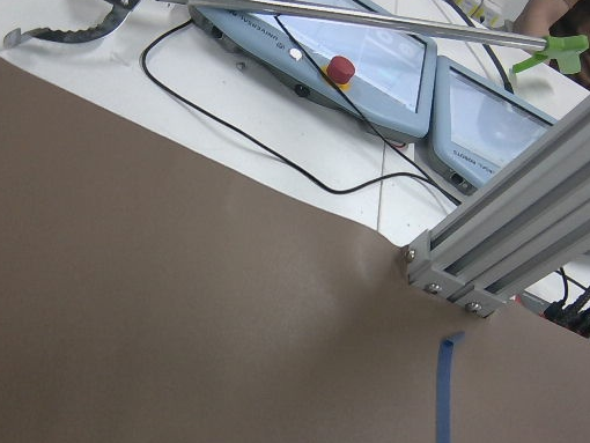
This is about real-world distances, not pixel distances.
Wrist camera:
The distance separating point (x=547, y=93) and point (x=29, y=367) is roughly 37.0 in.
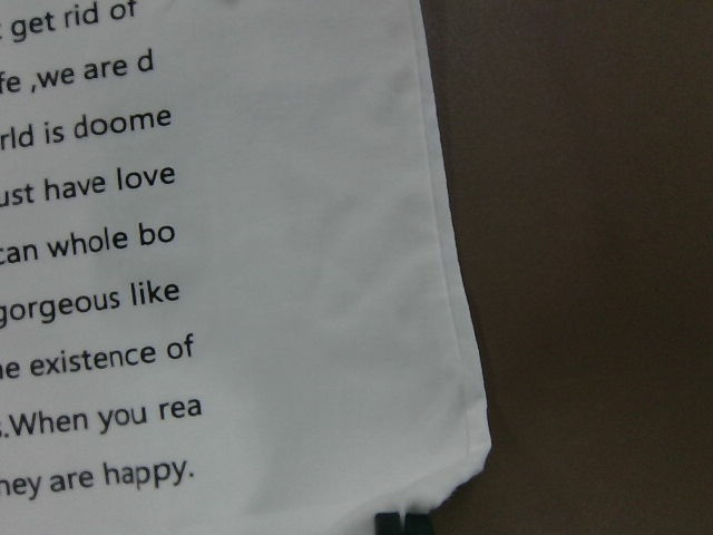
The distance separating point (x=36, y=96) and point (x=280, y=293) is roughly 4.9 in.
